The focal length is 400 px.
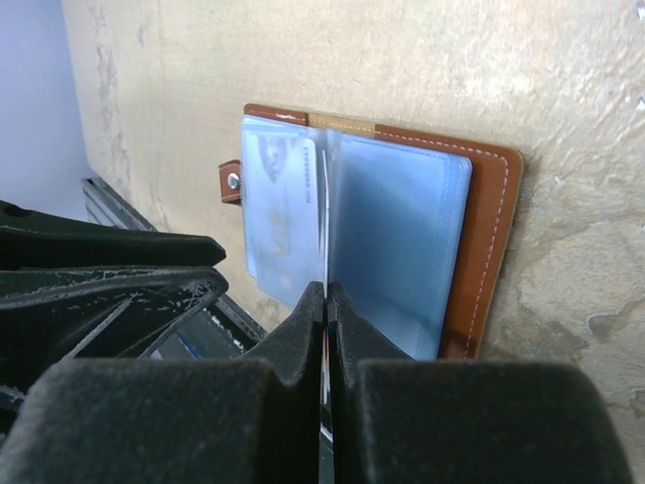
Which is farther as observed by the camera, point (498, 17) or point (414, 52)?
point (414, 52)

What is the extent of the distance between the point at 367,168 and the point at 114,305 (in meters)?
0.108

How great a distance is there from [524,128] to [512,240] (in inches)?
1.30

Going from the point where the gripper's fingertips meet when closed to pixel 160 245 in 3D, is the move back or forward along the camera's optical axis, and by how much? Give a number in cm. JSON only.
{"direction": "forward", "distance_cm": 1.8}

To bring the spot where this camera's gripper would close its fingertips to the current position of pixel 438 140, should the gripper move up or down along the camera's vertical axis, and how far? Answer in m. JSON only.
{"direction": "up", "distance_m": 0.051}

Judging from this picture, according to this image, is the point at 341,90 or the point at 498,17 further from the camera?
the point at 341,90

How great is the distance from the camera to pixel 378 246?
6.04 inches

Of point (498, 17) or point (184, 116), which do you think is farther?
point (184, 116)

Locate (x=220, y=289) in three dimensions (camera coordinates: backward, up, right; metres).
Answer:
(-0.163, -0.017, -0.045)

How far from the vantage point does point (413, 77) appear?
136 millimetres

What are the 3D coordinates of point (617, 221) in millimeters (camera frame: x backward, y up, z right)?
(-98, 7, 72)

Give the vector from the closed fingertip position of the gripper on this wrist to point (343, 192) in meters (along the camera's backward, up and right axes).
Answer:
(-0.014, 0.039, 0.007)

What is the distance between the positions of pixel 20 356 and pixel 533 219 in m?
0.183

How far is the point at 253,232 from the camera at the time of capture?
0.731ft

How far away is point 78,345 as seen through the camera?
0.148m

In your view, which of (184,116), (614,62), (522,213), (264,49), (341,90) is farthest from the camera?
(184,116)

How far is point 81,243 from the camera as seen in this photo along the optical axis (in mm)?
157

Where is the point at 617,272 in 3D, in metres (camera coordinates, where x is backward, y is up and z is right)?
(-0.101, -0.006, 0.074)

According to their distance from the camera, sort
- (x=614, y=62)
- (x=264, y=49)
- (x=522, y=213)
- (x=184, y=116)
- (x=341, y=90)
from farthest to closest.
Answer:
(x=184, y=116)
(x=264, y=49)
(x=341, y=90)
(x=522, y=213)
(x=614, y=62)

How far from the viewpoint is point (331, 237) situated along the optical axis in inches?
6.84

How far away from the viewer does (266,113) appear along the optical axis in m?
0.205

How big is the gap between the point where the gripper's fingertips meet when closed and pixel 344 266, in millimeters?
25

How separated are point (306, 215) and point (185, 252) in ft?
0.184

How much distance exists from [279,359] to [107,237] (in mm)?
118

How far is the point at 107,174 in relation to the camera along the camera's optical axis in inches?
21.32

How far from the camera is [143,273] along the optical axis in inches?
5.84

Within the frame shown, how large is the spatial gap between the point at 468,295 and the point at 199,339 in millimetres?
290
